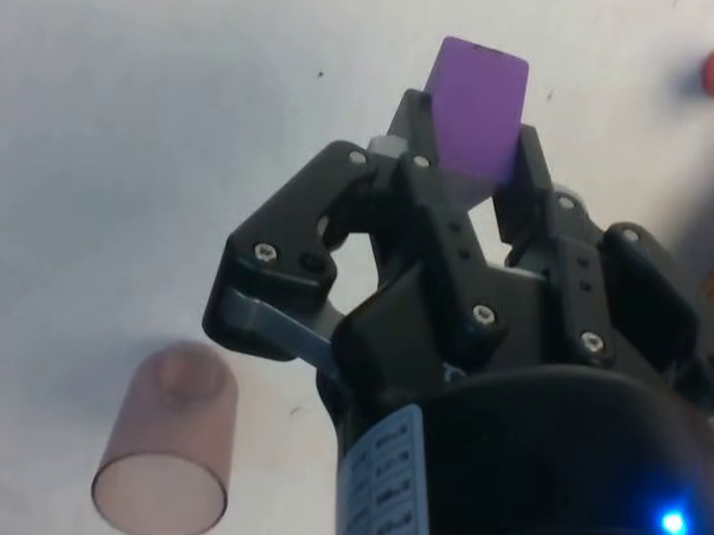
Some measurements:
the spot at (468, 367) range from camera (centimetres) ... 13.9
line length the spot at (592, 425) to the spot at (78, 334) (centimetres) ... 41.6
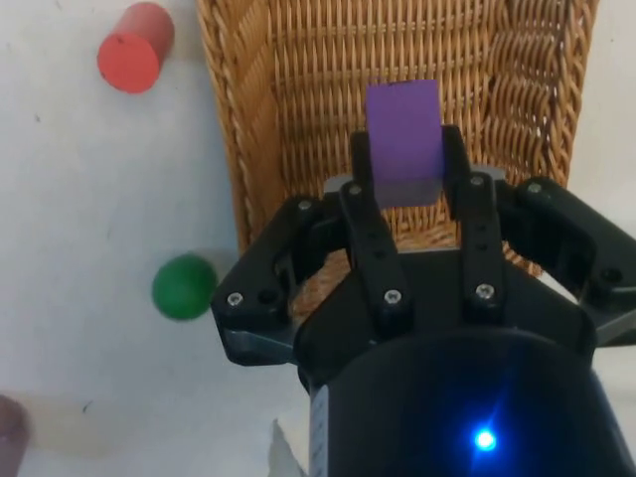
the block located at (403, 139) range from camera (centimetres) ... 20.6
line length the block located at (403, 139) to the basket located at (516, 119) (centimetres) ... 17.4
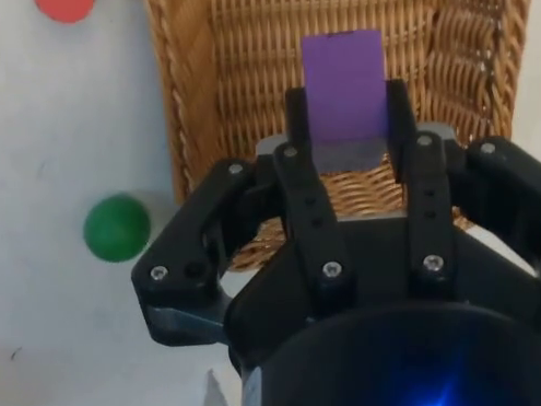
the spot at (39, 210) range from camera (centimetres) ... 45.1
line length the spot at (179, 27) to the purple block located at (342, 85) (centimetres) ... 15.0
